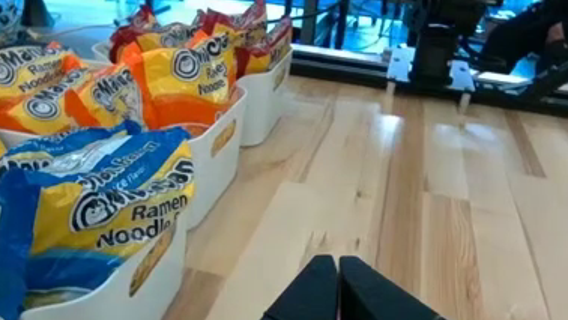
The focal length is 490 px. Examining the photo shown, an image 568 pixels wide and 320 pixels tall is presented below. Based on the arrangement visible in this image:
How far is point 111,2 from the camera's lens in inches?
151.35

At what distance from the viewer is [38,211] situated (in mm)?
180

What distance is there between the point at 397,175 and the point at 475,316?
19.7cm

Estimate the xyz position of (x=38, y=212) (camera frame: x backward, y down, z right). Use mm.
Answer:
(-180, 20, -91)

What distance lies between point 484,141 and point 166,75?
409mm

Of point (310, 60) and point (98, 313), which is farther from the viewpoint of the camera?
point (310, 60)

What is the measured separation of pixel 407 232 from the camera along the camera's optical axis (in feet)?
1.325

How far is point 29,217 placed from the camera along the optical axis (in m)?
0.178

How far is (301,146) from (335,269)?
1.459 ft

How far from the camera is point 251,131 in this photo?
520mm

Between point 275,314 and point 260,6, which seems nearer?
point 275,314

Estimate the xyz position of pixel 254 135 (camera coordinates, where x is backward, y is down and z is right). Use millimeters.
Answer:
(-524, -25, -31)

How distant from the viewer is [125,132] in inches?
11.58

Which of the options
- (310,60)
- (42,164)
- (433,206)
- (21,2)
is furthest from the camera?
(21,2)

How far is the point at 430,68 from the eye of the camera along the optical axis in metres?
0.716

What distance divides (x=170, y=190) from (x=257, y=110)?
0.914 feet

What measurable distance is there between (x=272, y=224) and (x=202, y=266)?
0.077 meters

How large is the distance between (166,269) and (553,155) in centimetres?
49.0

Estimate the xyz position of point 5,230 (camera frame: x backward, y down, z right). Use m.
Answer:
(-0.179, 0.026, -0.103)

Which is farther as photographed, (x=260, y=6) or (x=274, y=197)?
(x=260, y=6)

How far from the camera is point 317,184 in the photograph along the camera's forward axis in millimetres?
464

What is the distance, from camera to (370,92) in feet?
2.384

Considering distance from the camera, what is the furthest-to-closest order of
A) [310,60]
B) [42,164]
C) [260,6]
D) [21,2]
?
[21,2] → [310,60] → [260,6] → [42,164]
